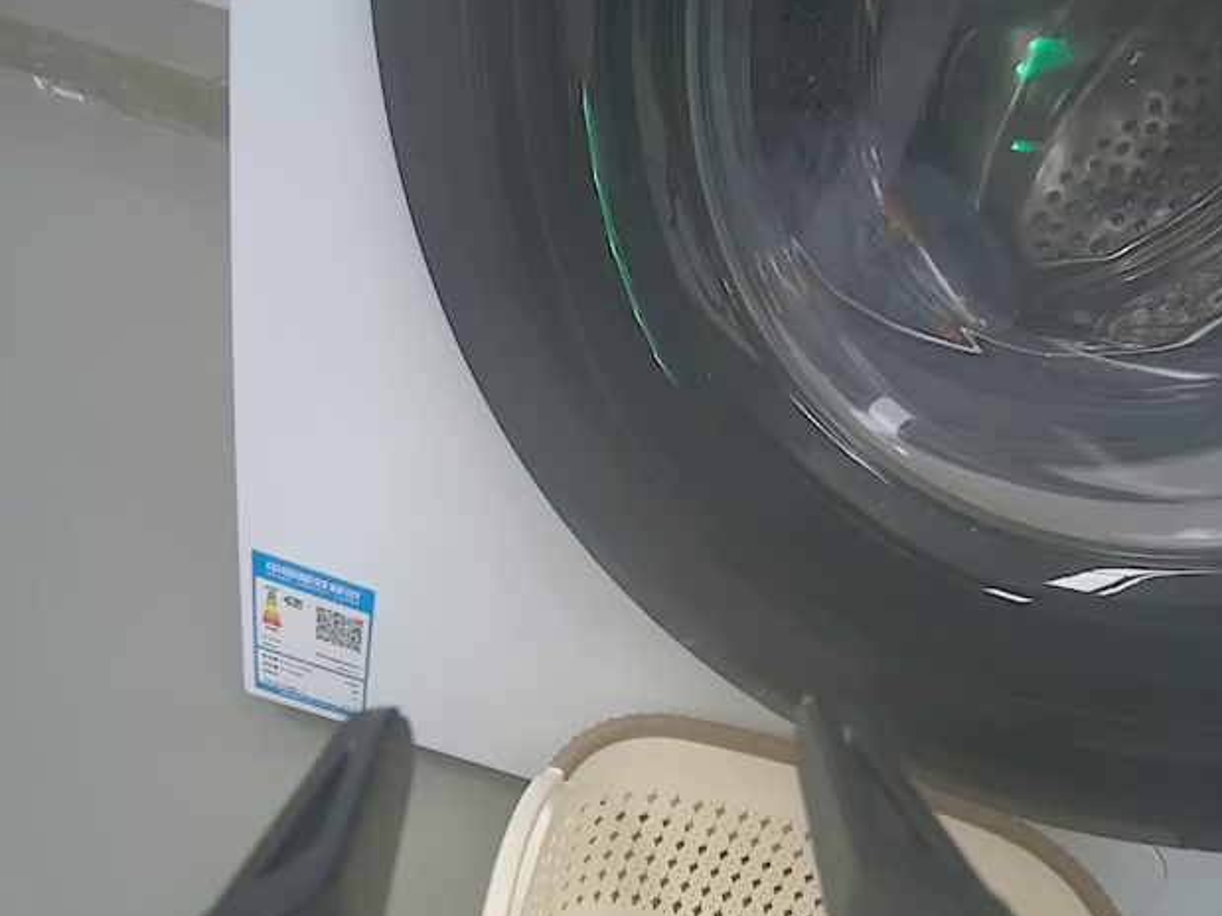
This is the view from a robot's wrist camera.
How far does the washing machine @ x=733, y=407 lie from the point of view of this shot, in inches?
13.8 inches or so.
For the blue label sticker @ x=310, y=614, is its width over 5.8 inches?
no
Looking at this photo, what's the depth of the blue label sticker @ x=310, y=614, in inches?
About 19.1 inches.
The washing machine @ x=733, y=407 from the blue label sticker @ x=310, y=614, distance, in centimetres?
It comes to 25.3 centimetres.
